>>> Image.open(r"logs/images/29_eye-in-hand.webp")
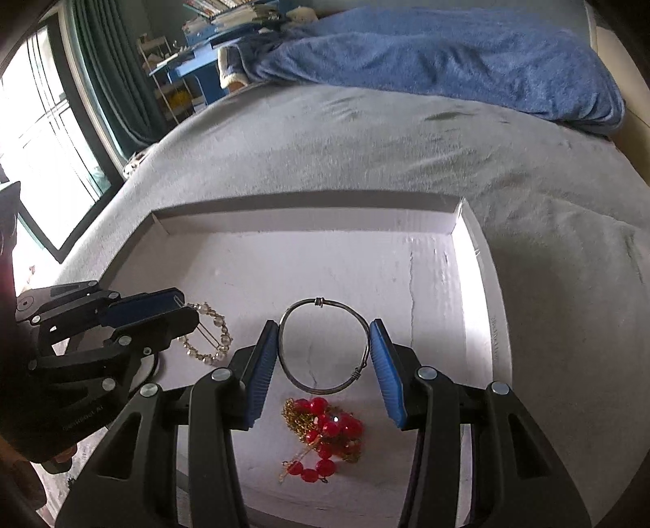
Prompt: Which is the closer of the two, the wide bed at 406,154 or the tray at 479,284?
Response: tray

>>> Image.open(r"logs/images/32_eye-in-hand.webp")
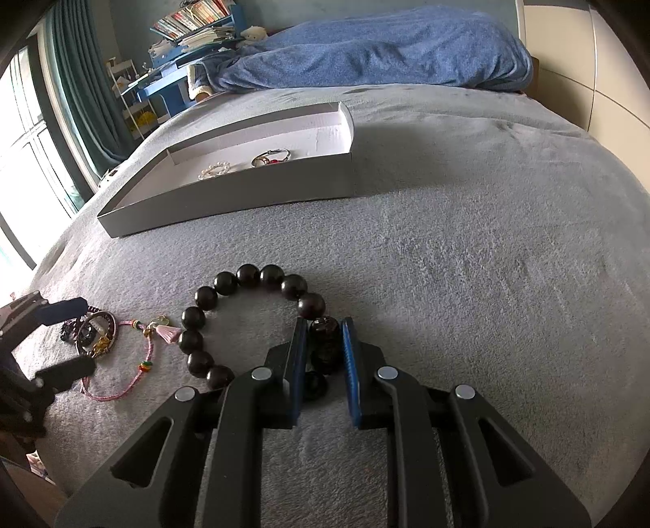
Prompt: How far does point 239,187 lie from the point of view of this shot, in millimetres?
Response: 182

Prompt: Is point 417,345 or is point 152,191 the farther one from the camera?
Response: point 152,191

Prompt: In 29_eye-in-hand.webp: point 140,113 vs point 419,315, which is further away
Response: point 140,113

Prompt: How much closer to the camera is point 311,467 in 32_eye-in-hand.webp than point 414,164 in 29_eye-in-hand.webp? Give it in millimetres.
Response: 174

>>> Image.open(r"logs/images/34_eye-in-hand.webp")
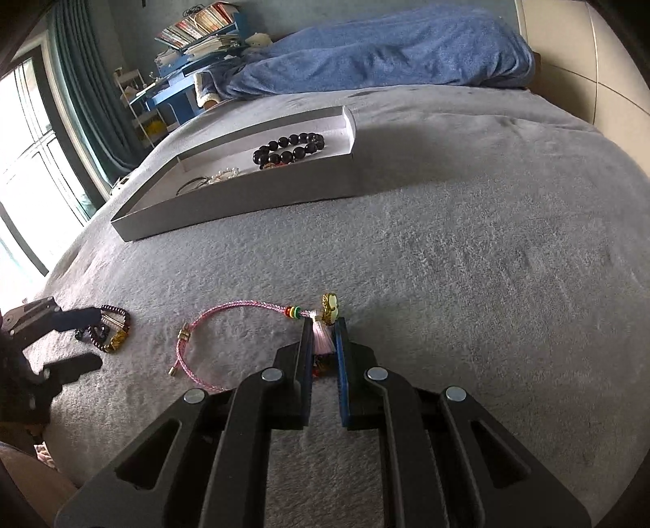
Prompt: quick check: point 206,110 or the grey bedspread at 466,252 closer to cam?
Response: grey bedspread at 466,252

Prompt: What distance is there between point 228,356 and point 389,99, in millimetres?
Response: 548

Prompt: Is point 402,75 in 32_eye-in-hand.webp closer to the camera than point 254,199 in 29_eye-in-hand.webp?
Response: no

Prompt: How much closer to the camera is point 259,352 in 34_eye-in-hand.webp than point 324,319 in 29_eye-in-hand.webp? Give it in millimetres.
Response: 28

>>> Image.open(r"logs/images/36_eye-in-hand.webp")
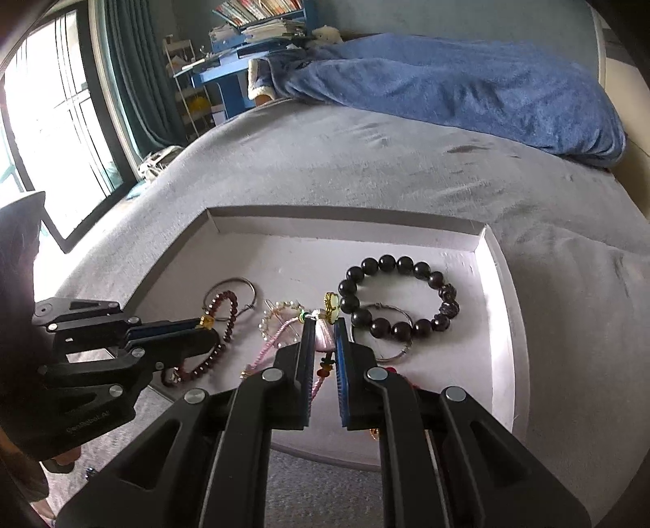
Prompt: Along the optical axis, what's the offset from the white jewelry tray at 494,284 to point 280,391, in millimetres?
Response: -86

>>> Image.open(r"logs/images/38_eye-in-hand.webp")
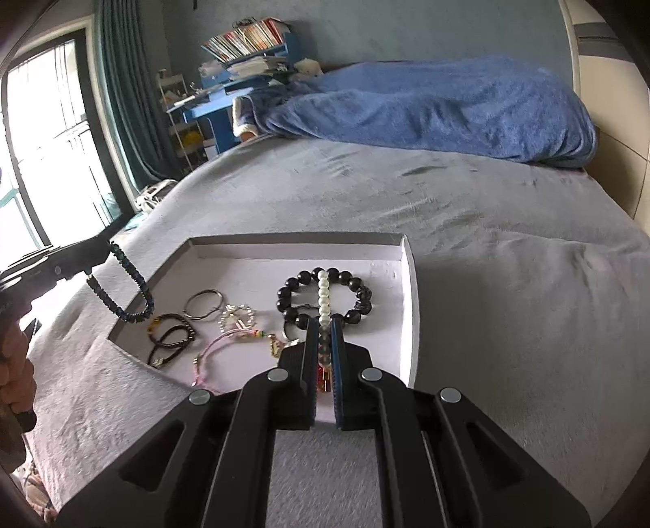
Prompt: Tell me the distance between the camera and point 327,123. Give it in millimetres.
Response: 803

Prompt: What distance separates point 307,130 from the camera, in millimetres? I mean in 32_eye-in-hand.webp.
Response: 308

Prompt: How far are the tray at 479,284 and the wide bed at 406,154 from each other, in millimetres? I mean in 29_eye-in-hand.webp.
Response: 207

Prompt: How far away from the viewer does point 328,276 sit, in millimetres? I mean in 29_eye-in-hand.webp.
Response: 167

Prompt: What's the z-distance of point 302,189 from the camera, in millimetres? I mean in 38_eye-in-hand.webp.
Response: 472

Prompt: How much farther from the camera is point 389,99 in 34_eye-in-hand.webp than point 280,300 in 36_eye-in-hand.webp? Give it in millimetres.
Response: 234

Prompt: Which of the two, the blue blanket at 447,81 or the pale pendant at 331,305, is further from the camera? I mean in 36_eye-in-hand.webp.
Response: blue blanket

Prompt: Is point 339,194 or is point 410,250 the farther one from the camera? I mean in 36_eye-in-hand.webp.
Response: point 339,194

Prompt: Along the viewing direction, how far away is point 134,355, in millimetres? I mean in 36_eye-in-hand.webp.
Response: 94

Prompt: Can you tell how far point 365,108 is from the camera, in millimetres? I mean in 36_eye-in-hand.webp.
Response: 689

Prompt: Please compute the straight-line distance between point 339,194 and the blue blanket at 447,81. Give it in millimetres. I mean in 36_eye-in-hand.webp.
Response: 633

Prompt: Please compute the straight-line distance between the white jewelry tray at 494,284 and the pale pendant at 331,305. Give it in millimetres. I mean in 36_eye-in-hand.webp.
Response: 131

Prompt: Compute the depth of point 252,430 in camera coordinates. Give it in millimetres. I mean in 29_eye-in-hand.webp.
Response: 111

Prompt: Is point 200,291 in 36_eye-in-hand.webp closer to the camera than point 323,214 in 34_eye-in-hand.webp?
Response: no

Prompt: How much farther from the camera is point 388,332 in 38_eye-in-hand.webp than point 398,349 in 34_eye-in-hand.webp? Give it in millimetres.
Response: 98

